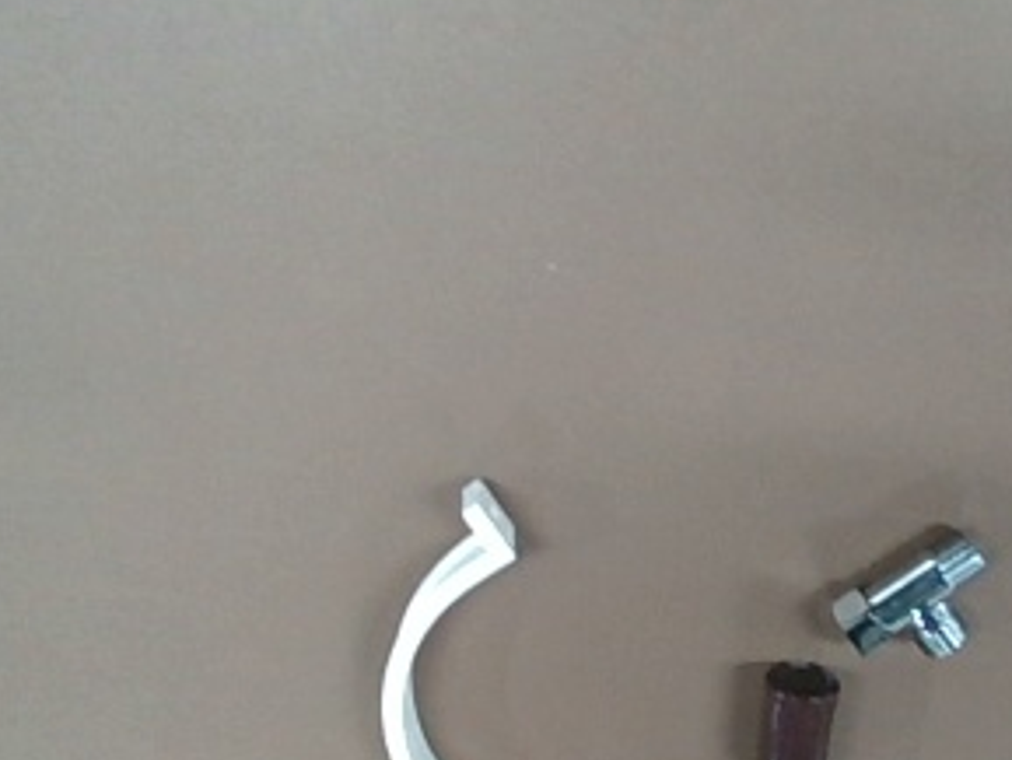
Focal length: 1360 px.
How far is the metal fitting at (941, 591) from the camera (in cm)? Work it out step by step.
Real span ≈ 5.7 cm
Opposite edges: (861, 650), (986, 559)
Span in the image = sqrt((986 - 861)^2 + (650 - 559)^2) = 155 px
Distance from the camera = focal length * real span / span in the image = 1360 * 5.7 / 155 = 50.0 cm
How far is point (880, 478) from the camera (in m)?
0.51
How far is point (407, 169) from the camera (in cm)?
45.6
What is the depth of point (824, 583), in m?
0.52
